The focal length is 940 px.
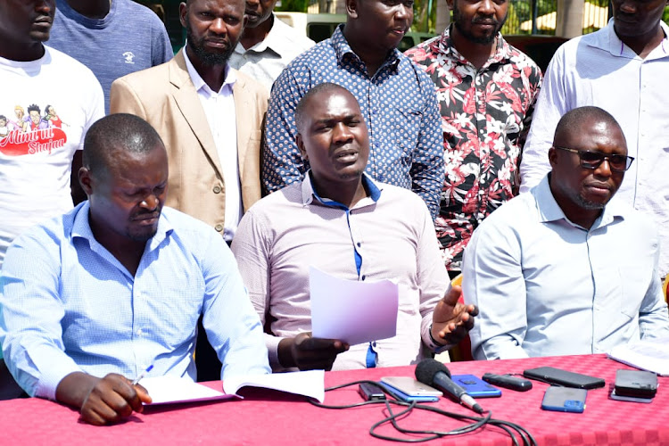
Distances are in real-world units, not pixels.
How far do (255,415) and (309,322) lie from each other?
3.65 feet

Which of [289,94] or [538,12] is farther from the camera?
[538,12]

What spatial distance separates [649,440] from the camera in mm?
2605

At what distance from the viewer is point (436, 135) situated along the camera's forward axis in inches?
178

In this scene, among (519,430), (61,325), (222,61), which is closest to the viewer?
(519,430)

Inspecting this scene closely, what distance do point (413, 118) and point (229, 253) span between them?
56.7 inches

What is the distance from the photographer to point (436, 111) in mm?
4559

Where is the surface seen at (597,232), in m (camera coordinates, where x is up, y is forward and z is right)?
(-0.04, 3.85, 1.07)

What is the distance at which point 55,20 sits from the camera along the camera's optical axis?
4.51 metres

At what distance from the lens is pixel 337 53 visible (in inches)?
177

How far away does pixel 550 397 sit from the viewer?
278 centimetres

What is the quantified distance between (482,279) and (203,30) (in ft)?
5.45

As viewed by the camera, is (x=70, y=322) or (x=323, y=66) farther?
(x=323, y=66)

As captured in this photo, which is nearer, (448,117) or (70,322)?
(70,322)

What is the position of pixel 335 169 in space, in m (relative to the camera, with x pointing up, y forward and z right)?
(0.22, 3.85, 0.01)

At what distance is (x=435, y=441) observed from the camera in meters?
2.49

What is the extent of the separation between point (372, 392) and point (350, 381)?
17cm

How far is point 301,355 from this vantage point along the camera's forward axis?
3.33 m

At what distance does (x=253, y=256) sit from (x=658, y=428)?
177cm

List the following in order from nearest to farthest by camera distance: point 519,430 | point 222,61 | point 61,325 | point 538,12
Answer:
1. point 519,430
2. point 61,325
3. point 222,61
4. point 538,12

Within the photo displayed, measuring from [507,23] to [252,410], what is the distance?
70.1 ft

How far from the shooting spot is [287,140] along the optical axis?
166 inches

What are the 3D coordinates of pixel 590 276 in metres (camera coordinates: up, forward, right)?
(-0.22, 3.77, 1.03)
